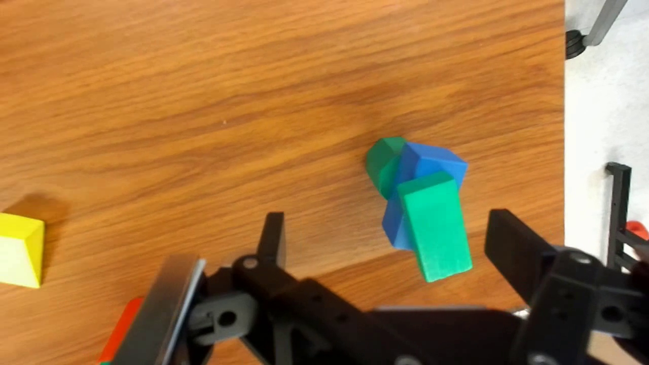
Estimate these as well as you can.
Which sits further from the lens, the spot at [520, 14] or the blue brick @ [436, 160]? the spot at [520, 14]
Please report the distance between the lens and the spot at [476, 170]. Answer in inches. approximately 11.2 in
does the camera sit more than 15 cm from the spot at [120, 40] yep
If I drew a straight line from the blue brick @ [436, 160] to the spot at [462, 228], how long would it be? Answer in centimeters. approximately 4.1 cm
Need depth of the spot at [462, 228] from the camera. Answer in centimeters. approximately 20.7 cm
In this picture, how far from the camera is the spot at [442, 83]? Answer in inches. approximately 10.1 in
